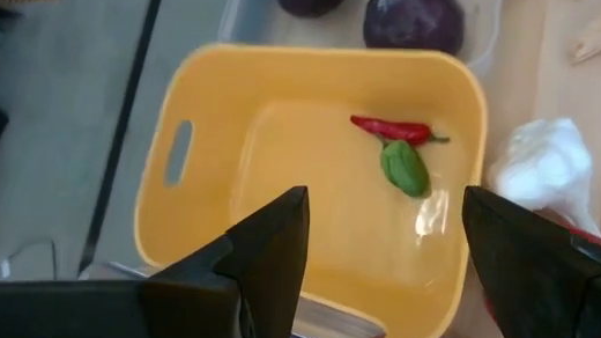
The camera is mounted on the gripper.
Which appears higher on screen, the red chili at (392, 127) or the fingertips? The red chili at (392, 127)
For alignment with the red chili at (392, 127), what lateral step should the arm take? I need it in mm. 17 to the right
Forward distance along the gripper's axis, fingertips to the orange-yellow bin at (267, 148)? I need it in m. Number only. 0.187
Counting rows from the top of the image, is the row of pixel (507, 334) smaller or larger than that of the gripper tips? Larger
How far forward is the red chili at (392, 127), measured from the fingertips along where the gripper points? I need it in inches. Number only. 5.9
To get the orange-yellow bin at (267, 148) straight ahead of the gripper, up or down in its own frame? down
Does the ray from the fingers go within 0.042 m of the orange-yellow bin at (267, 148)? No
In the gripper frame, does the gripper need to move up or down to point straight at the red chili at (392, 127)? down
